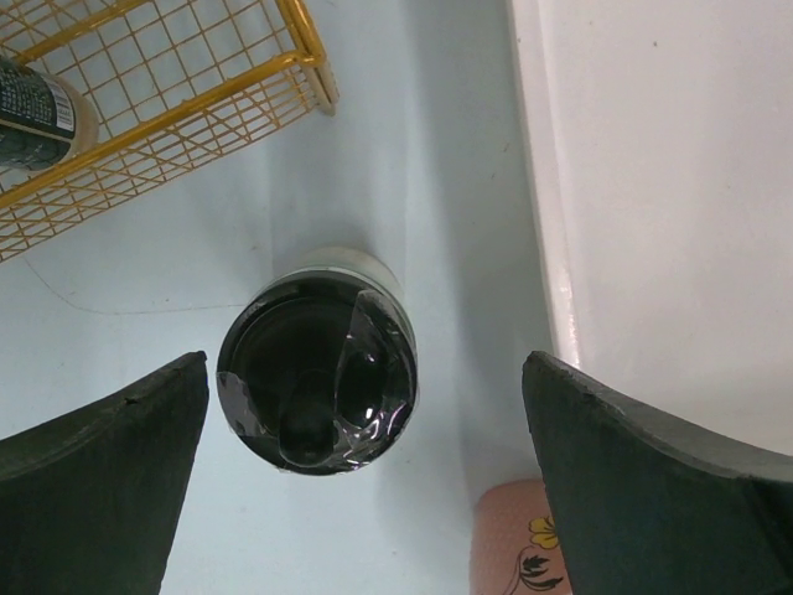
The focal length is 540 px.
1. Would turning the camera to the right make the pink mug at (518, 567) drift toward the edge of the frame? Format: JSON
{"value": "no"}
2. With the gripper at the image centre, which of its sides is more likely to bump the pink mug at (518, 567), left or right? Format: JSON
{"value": "right"}
